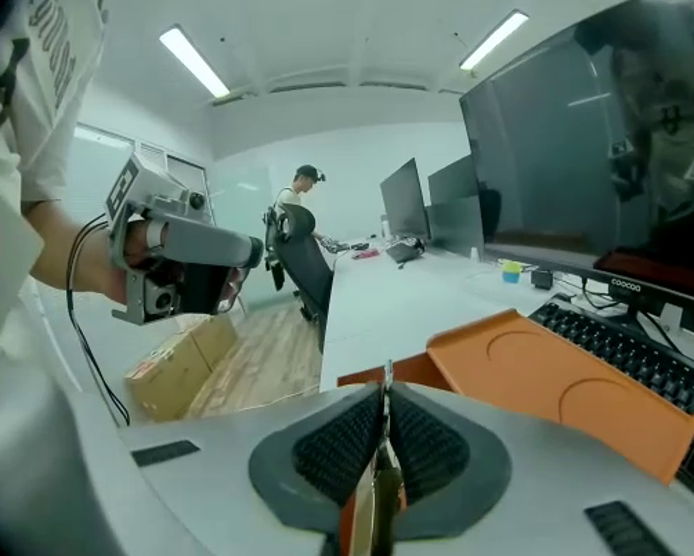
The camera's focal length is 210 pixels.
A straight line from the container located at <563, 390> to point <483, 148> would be 1.4 ft long.
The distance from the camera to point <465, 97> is 1.0 ft.
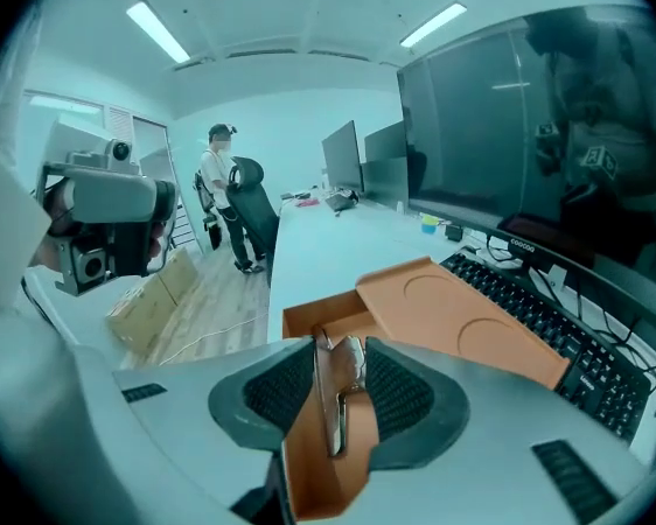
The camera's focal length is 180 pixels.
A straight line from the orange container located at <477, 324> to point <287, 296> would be 1.1 ft long.
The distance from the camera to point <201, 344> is 3.9 ft.
